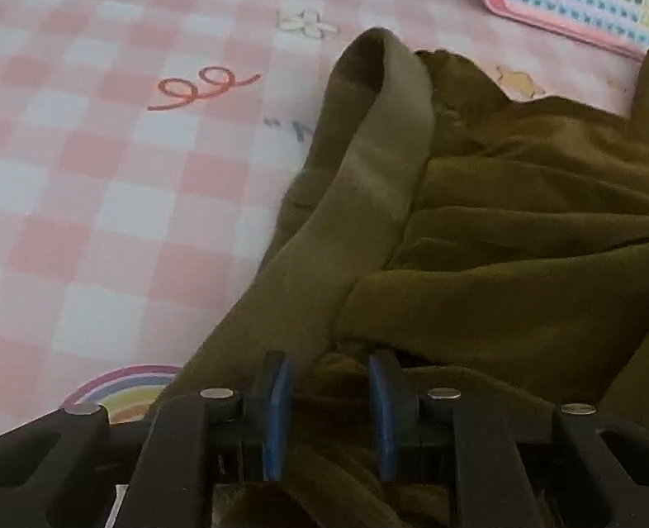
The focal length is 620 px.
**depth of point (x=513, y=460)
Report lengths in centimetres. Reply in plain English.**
Relative to the camera, point (x=513, y=460) sits at a depth of 8.0 cm.

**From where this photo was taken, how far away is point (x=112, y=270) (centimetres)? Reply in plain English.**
The z-distance from the camera to point (x=112, y=270) is 20.0 cm.

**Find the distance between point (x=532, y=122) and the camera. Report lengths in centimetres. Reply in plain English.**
The depth of point (x=532, y=122) is 27.6 cm.

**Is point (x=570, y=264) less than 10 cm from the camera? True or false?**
False

